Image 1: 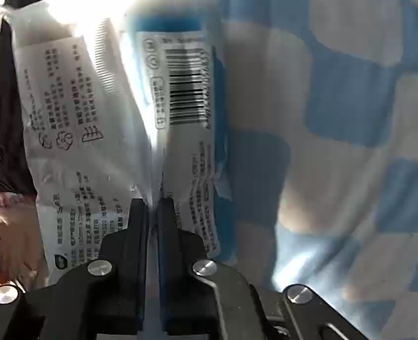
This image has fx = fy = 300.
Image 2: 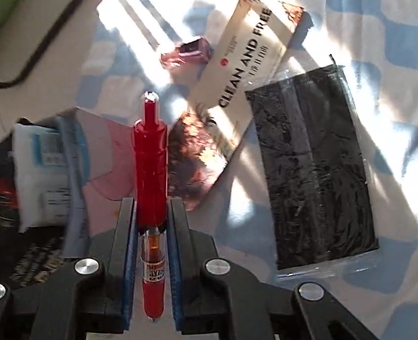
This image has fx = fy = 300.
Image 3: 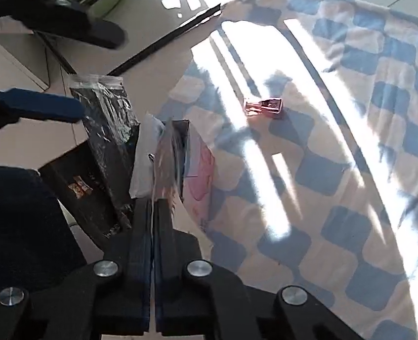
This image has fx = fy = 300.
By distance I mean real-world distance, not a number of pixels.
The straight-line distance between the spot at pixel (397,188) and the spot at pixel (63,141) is 60.1 centimeters.
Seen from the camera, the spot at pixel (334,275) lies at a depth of 35.0 centimeters.
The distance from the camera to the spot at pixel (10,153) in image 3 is 61.2 centimeters.
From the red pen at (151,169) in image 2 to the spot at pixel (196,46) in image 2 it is 22.2 centimeters.
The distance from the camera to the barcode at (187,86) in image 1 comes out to 11.2 centimeters.
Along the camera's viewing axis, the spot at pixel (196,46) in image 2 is 28.6 centimeters out.
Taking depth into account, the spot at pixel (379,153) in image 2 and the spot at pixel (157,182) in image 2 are 20.6 centimeters apart.
